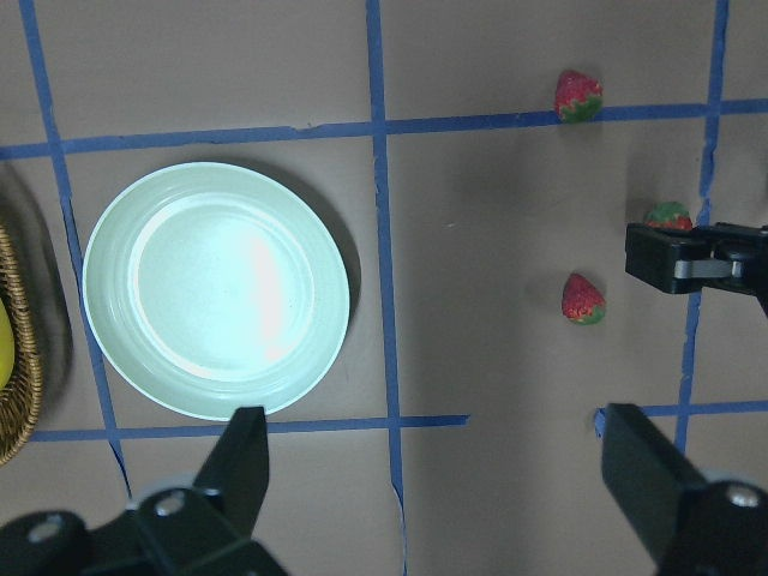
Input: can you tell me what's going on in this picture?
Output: a robot's view looks down on a grey surface marked with blue tape lines, with a pale green plate, some strawberries, part of a woven basket and black gripper parts in view.
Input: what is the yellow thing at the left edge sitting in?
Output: it's in a brown woven basket.
Input: Report the depth value at the mint-green plate near [216, 289].
Output: 434 millimeters
Input: Confirm or deny: the mint-green plate near [216, 289] is wider than 100 millimeters. Write 1 for yes and 0 for no.
Output: 1
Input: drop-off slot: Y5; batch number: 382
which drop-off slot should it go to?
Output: slot Y5
